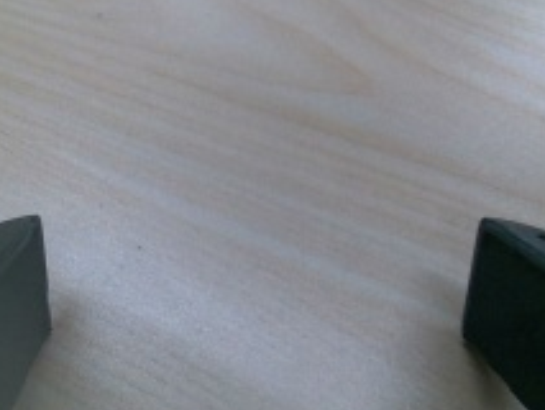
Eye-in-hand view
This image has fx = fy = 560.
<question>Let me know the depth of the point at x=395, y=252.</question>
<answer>Approx. 4.5 inches</answer>
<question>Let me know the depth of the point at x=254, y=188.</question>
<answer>Approx. 4.7 inches</answer>
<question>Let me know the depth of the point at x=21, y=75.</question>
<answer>Approx. 5.1 inches</answer>
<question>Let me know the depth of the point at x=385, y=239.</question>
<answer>Approx. 4.6 inches</answer>
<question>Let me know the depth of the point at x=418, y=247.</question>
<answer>Approx. 4.5 inches</answer>
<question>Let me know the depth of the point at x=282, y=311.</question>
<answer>Approx. 4.2 inches</answer>
